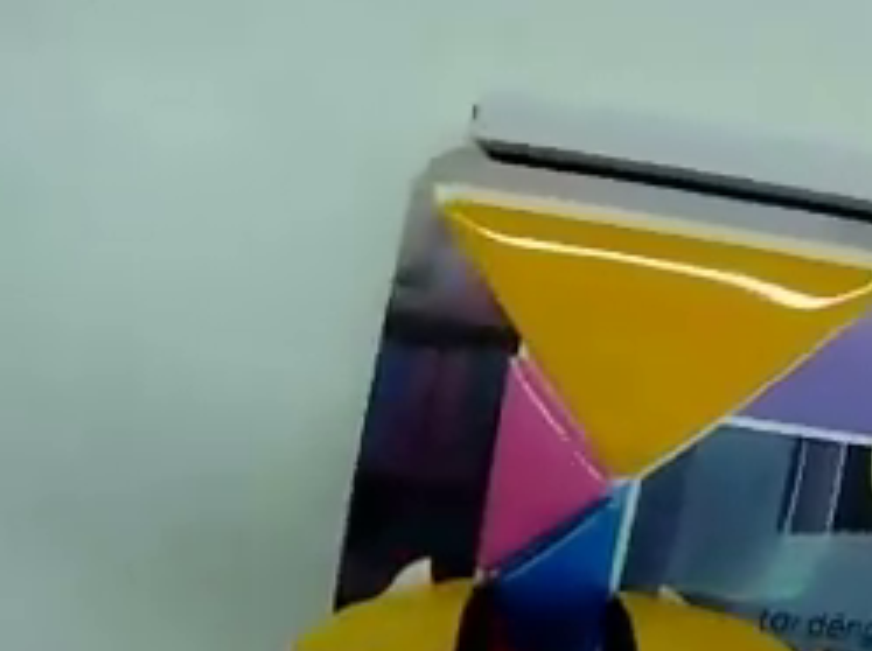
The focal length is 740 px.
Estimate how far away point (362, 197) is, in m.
0.161
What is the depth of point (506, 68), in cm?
16.2
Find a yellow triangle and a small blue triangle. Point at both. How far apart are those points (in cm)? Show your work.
Yellow triangle: pixel (656, 330), depth ≈ 13.0 cm
Small blue triangle: pixel (555, 589), depth ≈ 12.4 cm
Offset across the image ≈ 5.1 cm
Depth offset = 13.0 - 12.4 = 0.6 cm
Straight-line distance = sqrt(offset across the image^2 + depth offset^2) = sqrt(5.1^2 + 0.6^2) = 5.1 cm
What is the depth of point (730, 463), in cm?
12.4
